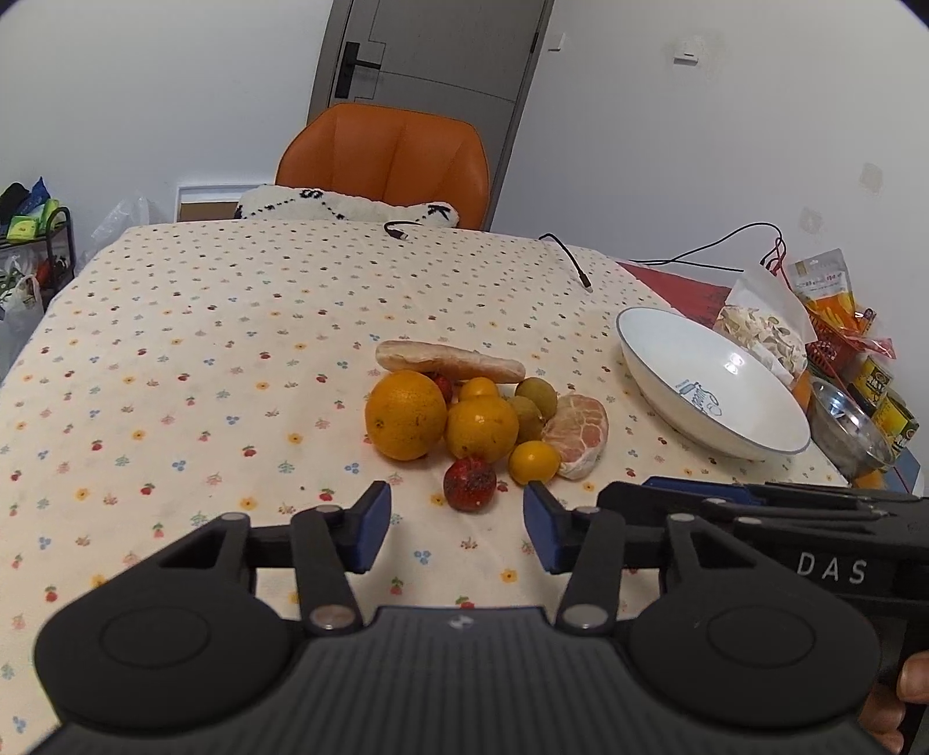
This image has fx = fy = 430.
true distance the speckled red fruit located at (469, 483) to the white bowl located at (704, 384) ... 29 centimetres
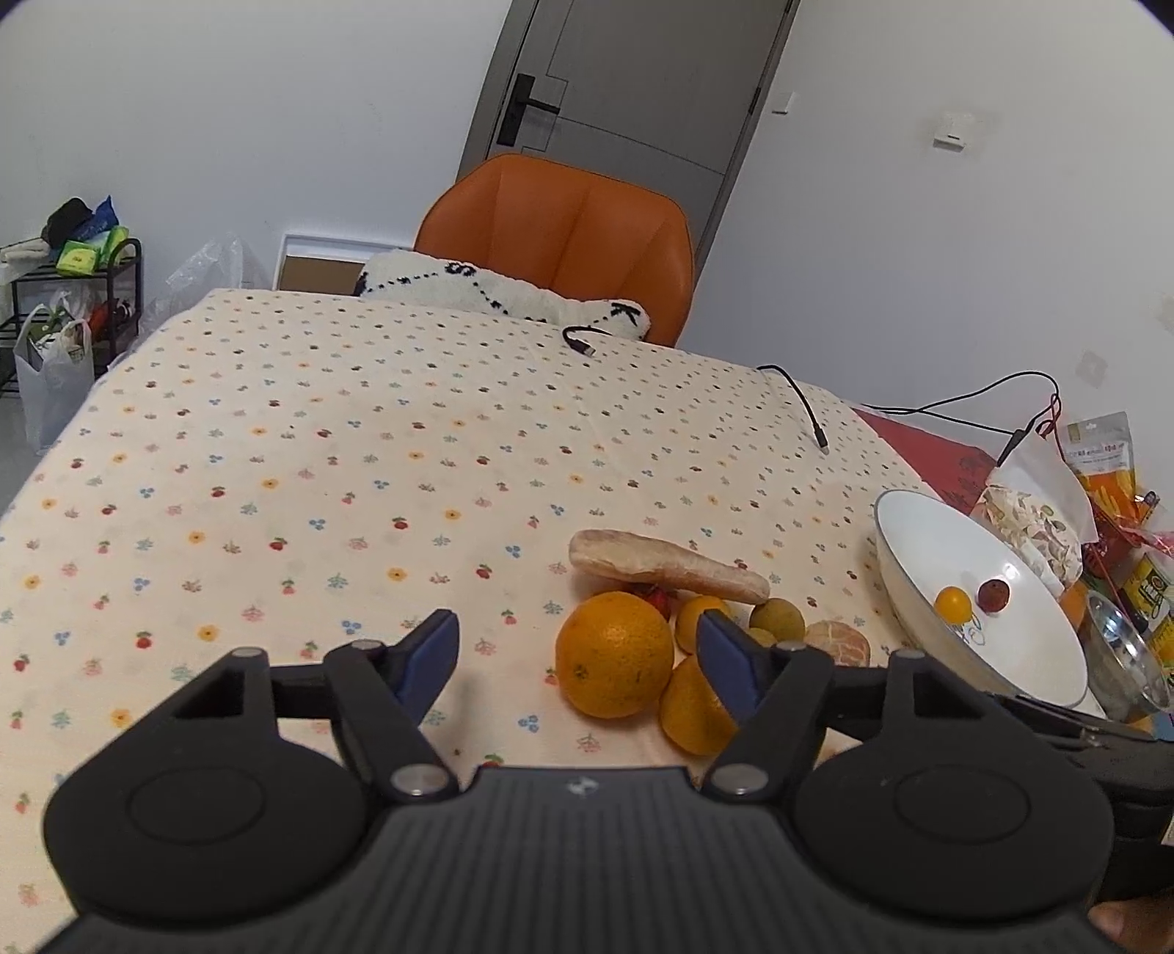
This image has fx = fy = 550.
true distance the white plate located at (931, 548) to the small dark red fruit located at (992, 597) ... 6 centimetres
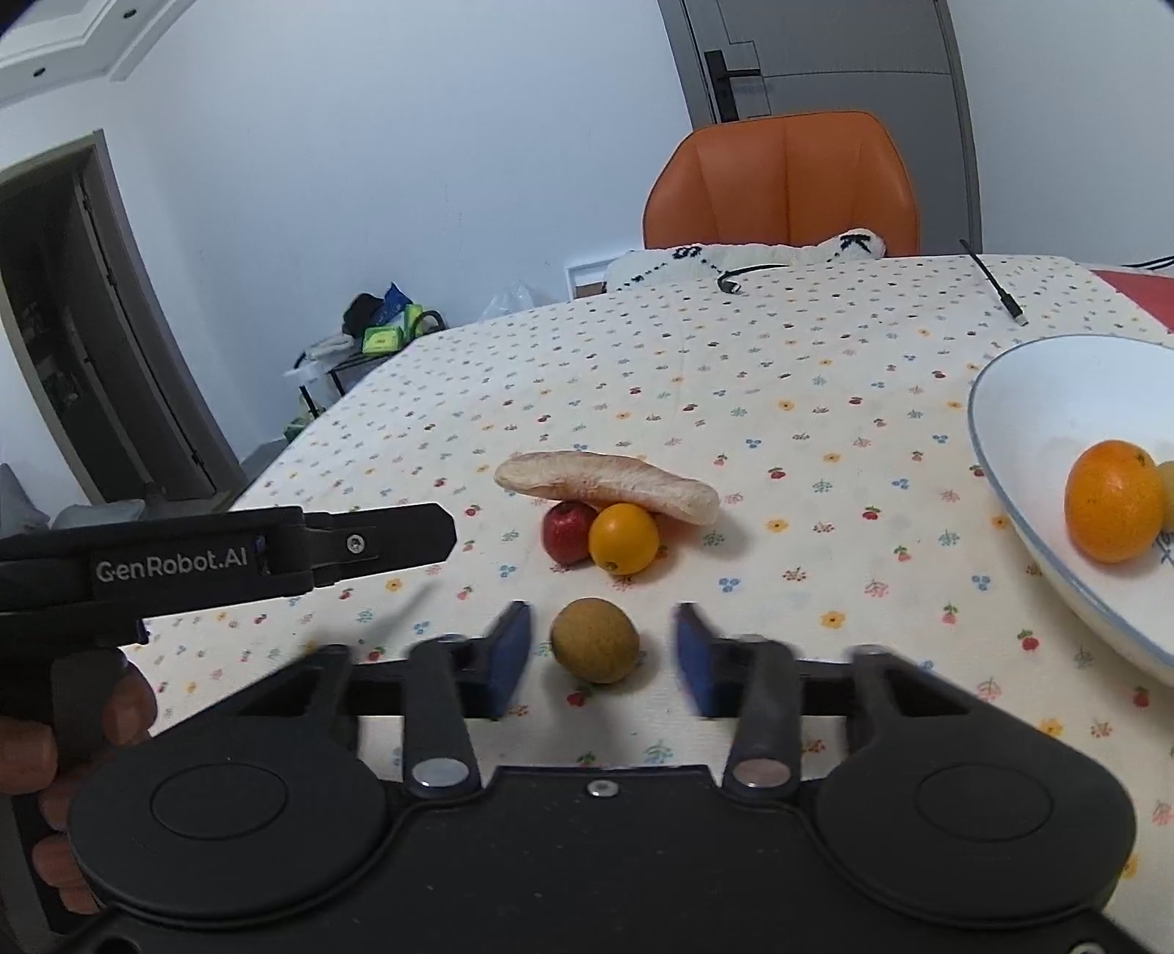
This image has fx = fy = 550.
true distance the small orange fruit located at (621, 538) to the white plate located at (1045, 398) ... 19 centimetres
